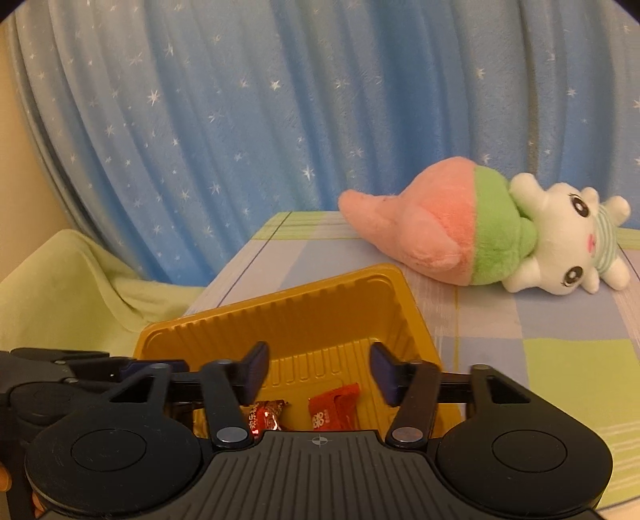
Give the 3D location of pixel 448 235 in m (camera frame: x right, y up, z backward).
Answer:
(0.111, 0.035, -0.240)

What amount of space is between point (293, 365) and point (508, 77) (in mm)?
465

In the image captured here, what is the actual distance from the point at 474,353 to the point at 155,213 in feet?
3.077

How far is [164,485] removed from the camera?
0.126 feet

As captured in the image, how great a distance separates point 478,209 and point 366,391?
0.197m

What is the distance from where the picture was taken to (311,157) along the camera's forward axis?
530mm

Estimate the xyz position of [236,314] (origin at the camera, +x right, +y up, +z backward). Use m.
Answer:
(-0.078, -0.036, -0.273)

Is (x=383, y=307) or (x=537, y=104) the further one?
(x=537, y=104)

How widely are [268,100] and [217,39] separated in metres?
0.173

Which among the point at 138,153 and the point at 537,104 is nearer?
the point at 537,104

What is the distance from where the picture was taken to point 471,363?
24.7 centimetres

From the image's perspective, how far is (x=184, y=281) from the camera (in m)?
1.017

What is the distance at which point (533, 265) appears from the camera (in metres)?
0.258

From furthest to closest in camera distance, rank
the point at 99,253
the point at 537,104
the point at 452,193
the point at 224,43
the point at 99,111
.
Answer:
the point at 99,253 > the point at 99,111 > the point at 224,43 > the point at 537,104 > the point at 452,193

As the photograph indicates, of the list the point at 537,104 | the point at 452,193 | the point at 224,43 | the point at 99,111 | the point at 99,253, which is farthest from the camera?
the point at 99,253

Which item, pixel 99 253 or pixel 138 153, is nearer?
pixel 138 153

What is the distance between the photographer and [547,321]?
0.249 meters

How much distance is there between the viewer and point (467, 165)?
281 millimetres

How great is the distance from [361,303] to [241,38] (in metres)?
0.505

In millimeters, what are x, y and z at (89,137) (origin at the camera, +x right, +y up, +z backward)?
(-791, 475, -715)

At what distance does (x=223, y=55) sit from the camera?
43.4cm

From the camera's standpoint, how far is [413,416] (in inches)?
2.54

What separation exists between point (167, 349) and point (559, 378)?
1.316ft
